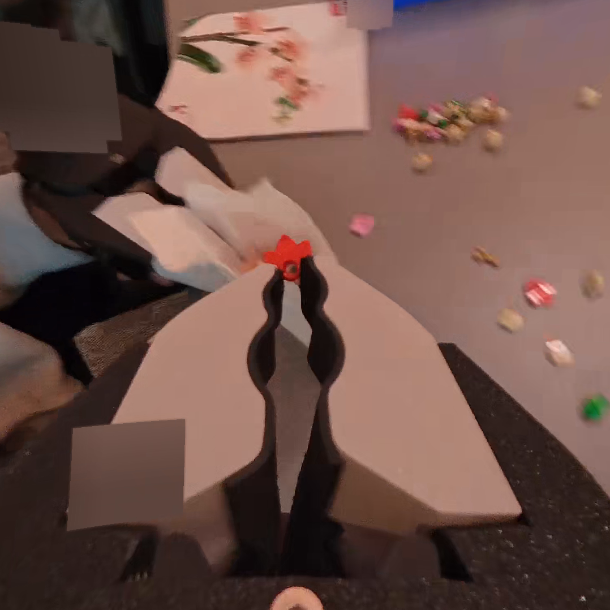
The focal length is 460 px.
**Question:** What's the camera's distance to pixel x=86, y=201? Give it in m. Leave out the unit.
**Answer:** 0.233

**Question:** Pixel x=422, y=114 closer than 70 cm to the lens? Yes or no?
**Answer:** Yes.

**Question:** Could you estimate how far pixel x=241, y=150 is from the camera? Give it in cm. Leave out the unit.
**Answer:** 34.7

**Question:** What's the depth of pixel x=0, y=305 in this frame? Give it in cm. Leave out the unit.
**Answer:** 32.0

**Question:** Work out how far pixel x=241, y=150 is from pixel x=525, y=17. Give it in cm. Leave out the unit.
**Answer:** 27.9

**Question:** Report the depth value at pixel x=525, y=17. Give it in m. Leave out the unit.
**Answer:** 0.398

